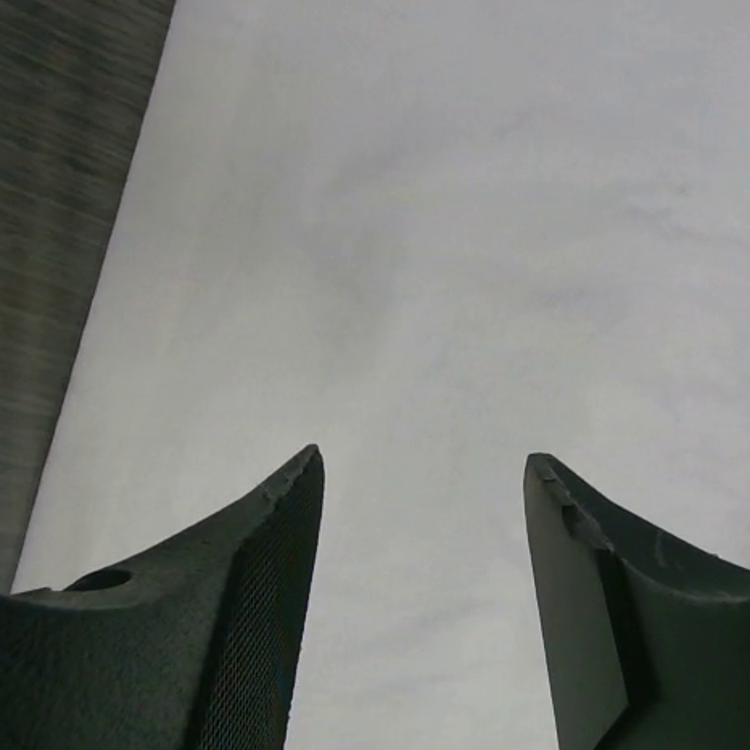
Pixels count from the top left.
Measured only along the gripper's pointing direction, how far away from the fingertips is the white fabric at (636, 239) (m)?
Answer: 0.151 m
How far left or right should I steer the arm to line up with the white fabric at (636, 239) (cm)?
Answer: 9.2 cm to the right
